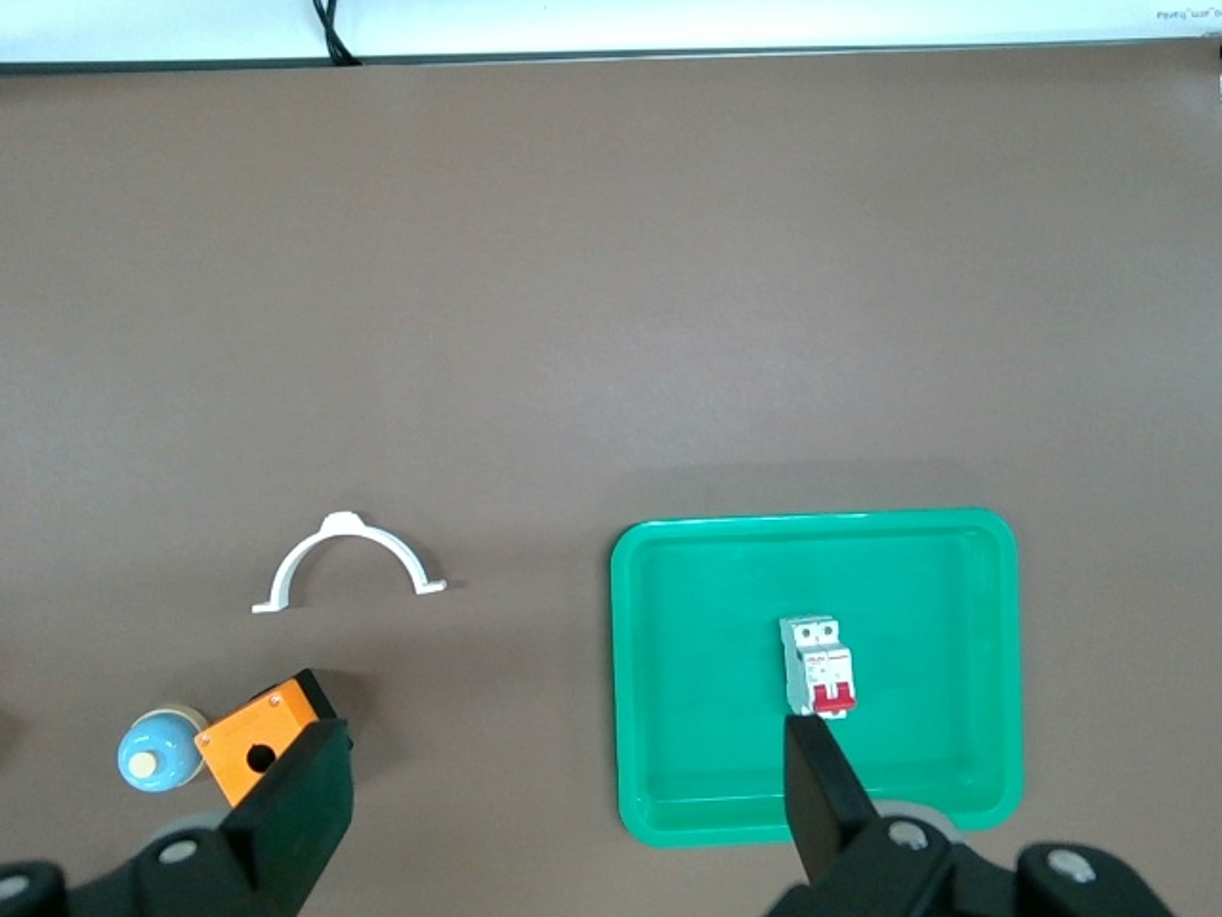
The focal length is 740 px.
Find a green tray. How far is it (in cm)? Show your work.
Location: (919, 583)
Endpoints: (616, 685), (1019, 669)
Size in the image = sqrt((1019 - 616)**2 + (685 - 669)**2) = 403 px
Actual size ~ 33.0 cm
Depth = focal length * actual size / size in the image = 740 * 33.0 / 403 = 60.6 cm
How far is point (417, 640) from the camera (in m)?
0.60
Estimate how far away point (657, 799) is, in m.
0.61
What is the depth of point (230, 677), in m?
0.60
